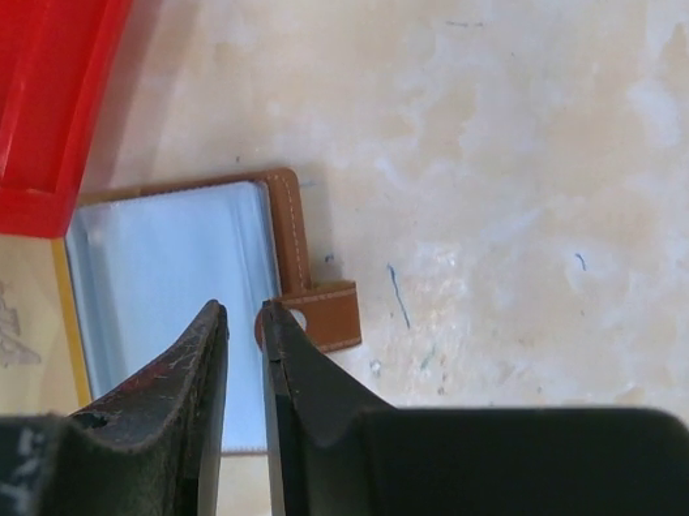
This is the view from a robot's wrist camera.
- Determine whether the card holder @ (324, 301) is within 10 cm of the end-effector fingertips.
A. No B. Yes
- B
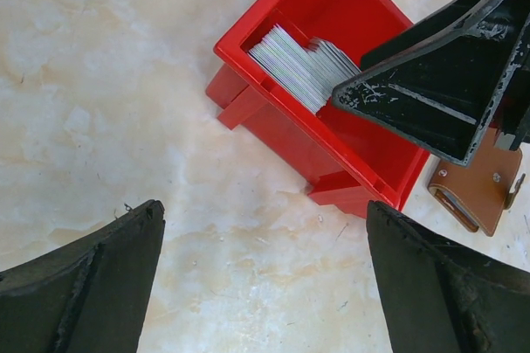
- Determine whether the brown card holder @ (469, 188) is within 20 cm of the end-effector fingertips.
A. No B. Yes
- A
